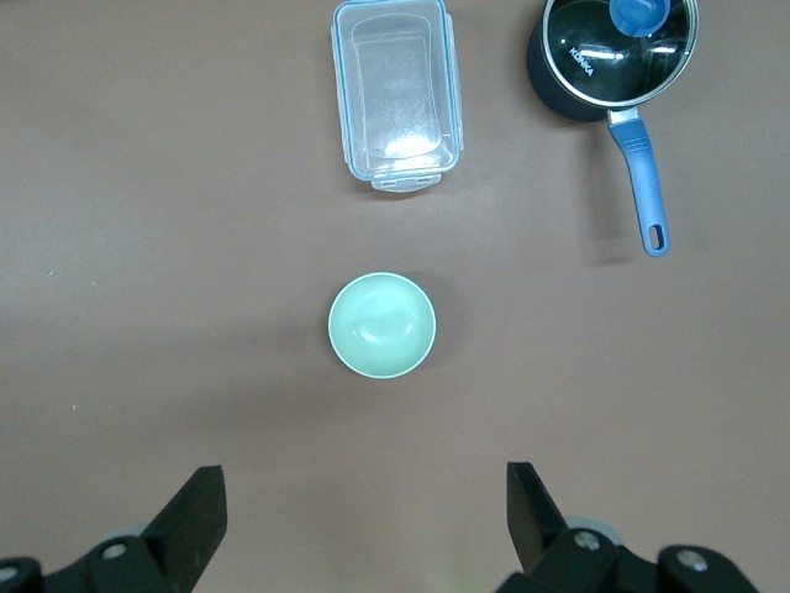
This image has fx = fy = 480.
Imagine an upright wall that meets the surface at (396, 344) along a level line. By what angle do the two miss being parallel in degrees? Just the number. 75
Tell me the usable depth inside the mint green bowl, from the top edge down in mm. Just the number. 21
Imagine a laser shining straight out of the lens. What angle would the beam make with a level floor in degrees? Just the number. 84
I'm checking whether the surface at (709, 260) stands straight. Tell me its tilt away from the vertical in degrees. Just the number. 90
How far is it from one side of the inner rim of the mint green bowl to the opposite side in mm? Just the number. 126
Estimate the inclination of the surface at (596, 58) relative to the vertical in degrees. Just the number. 84
